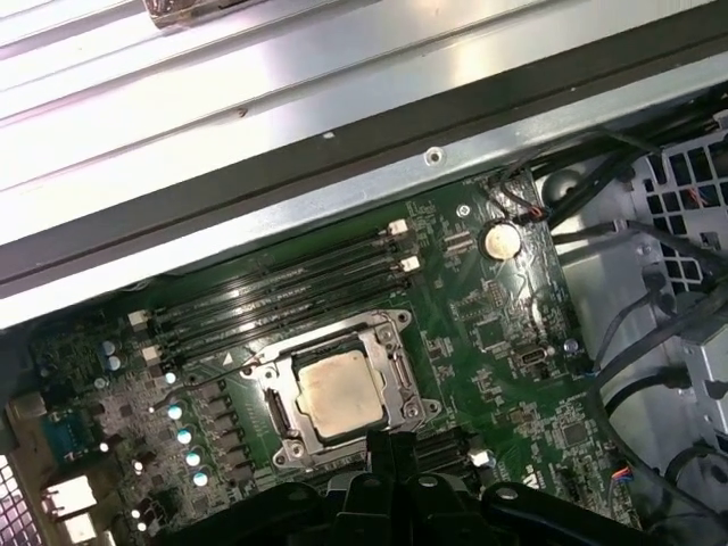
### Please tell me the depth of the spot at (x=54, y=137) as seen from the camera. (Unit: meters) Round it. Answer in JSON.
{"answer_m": 0.27}

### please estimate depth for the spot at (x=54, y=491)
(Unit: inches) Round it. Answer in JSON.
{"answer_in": 9}

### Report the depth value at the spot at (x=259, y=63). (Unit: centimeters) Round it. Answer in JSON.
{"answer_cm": 27}

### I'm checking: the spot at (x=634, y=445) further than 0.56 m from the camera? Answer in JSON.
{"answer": false}

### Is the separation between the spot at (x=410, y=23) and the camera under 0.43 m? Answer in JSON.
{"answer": true}

